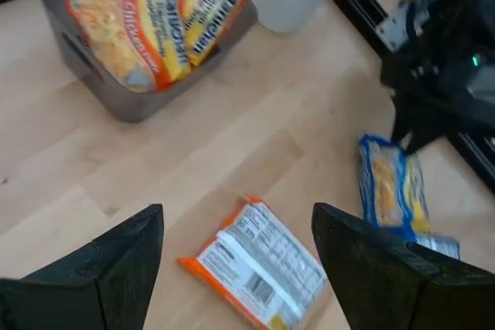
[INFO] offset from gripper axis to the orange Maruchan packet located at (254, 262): 31 mm to the right, 139 mm down
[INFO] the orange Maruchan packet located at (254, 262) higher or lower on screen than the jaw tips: lower
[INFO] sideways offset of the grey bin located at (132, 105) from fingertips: 88 mm to the left
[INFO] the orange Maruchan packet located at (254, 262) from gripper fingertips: 211 mm
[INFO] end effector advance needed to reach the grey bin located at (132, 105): 192 mm
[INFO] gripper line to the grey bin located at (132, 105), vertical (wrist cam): 14 mm up
